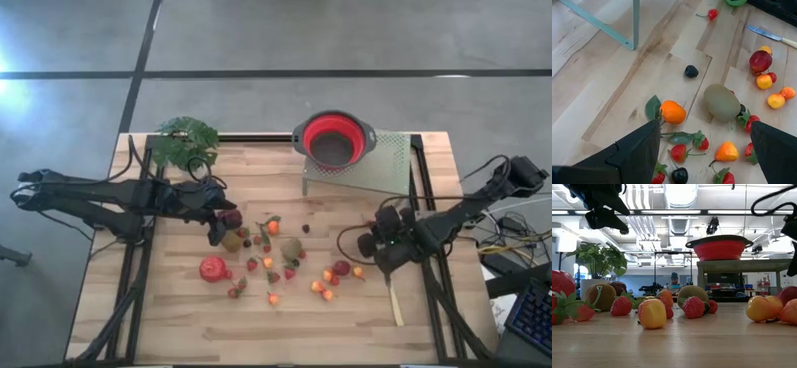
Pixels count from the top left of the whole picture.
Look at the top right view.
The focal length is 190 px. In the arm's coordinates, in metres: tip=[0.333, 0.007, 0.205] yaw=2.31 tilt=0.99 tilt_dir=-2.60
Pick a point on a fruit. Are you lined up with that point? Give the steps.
Fruit: at (722, 102)
Going straight down, the gripper lands at: (659, 183)
Error right in the image: about 0.092 m
Error up in the image: about 0.126 m
Image right, in the arm's axes = (cos(yaw), sin(yaw)) = (cos(2.31), sin(2.31)) = (-0.674, 0.739)
Image up, in the arm's axes = (-sin(yaw), cos(yaw)) = (-0.739, -0.674)
Move = error right * image right + error up * image up = 0.092 * (-0.674, 0.739) + 0.126 * (-0.739, -0.674) = (-0.155, -0.017) m
Goal = tip + move = (0.333, 0.007) + (-0.155, -0.017) = (0.178, -0.010) m
Distance to move = sqrt((-0.155)^2 + (-0.017)^2) = 0.156 m
Lined up (within 0.02 m)? 0.156 >= 0.02, so no
